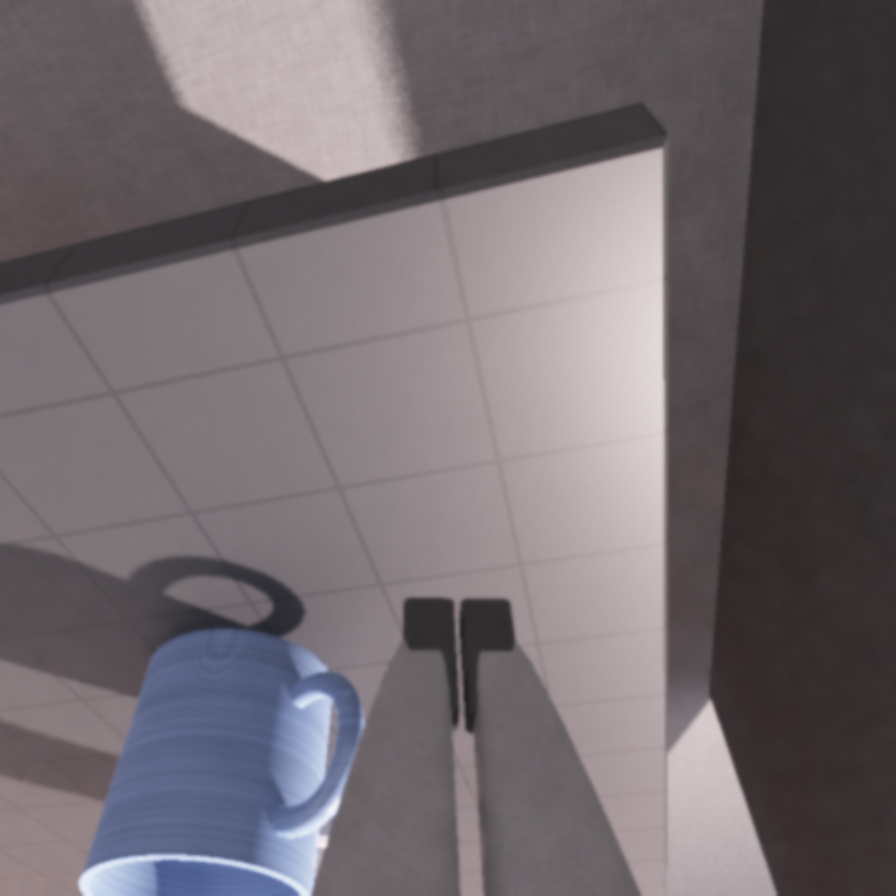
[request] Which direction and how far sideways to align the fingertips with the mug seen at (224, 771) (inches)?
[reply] 3.0 left
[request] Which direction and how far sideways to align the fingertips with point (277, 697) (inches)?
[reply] 2.4 left
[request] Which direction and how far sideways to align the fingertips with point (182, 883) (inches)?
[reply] 4.1 left
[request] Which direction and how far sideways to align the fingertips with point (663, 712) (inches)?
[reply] 4.5 right
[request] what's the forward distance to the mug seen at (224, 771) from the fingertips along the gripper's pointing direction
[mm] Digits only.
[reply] 35
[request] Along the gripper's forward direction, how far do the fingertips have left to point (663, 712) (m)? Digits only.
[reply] 0.096
